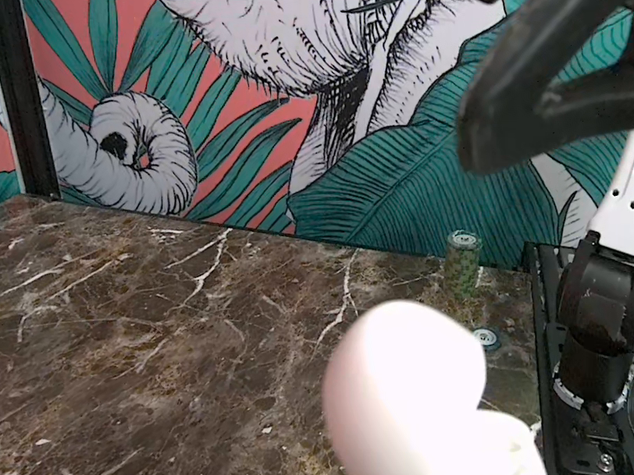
- Is the surface at [235, 87] at a shallower depth than the surface at [449, 445]? True or false?
- False.
- Which has the lower depth value, the surface at [19, 239] or the surface at [611, 466]?
- The surface at [611, 466].
- Which has the lower depth value, the surface at [454, 398] or the surface at [360, 213]?
- The surface at [454, 398].
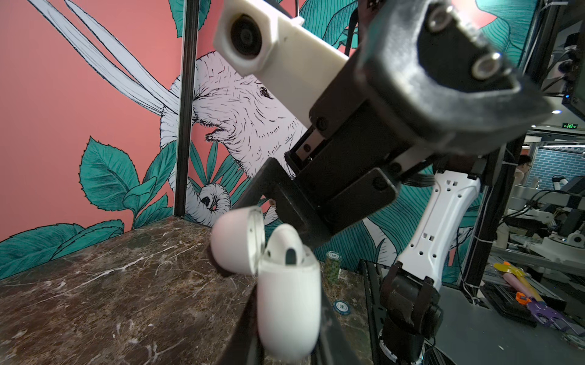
- Which has the lower depth value, the surface at [155, 57] or the surface at [447, 208]?
- The surface at [447, 208].
- Which has the lower depth value, the surface at [484, 204] or the surface at [343, 199]?
- The surface at [343, 199].
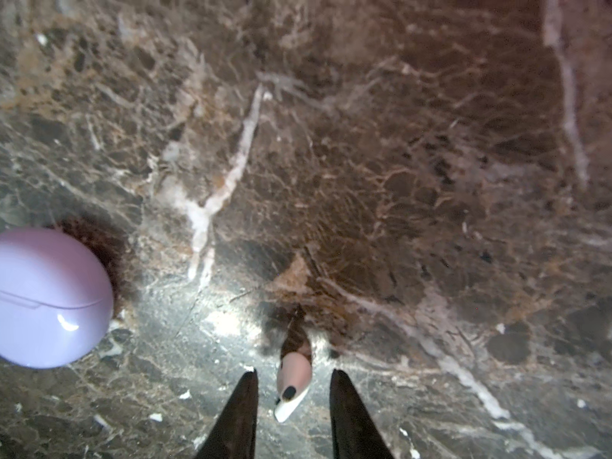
- Which has the lower depth value, the surface at [551, 389] or the surface at [47, 310]?
- The surface at [47, 310].
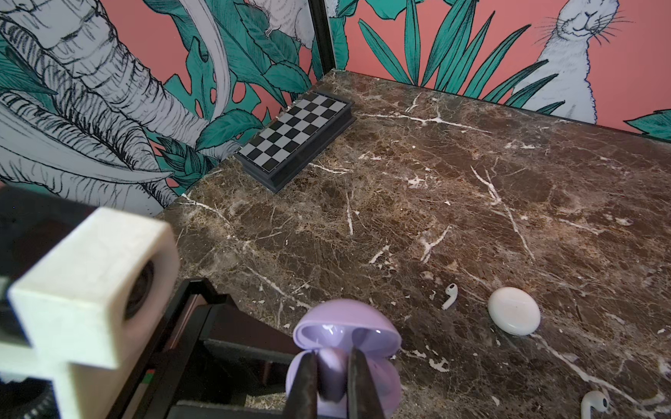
- Which has the lower depth value, the surface at [348, 229] or the surface at [284, 124]?
- The surface at [348, 229].
